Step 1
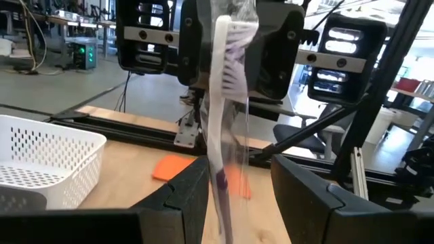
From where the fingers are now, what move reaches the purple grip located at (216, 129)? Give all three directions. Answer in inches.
The purple grip located at (216, 129) is 0.4 inches left, 0.8 inches up and 0.3 inches back.
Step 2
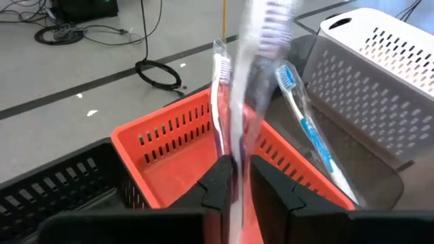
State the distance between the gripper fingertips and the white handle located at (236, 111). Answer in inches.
Something like 1.0 inches.
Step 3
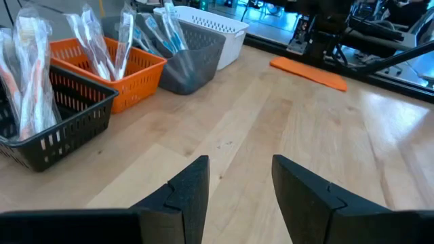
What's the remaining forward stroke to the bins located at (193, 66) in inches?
10.3 inches ahead.
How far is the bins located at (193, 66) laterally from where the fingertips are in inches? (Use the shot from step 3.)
About 2.1 inches left, I think.
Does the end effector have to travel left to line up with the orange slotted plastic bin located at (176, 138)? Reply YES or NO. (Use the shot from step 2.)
YES
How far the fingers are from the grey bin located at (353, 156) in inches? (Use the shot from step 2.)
Around 8.1 inches, I'd say.
